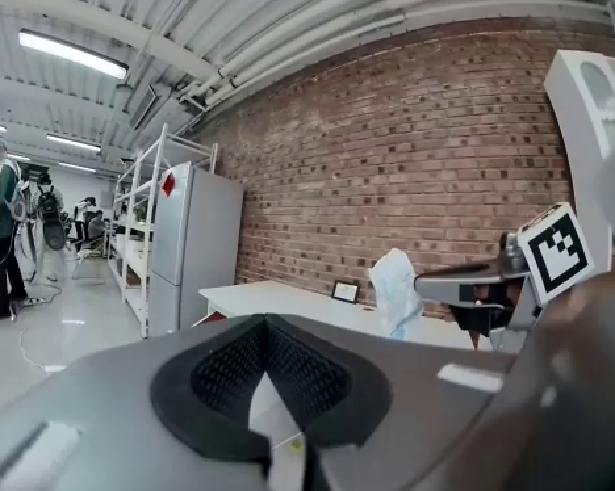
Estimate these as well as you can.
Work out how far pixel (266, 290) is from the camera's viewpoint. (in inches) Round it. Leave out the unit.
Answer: 48
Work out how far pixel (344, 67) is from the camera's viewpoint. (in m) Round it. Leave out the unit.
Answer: 1.17
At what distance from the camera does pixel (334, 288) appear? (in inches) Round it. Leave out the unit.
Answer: 48
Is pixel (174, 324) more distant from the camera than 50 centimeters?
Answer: yes
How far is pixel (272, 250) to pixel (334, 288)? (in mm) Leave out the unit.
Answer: 548
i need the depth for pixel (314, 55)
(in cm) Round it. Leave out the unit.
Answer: 123
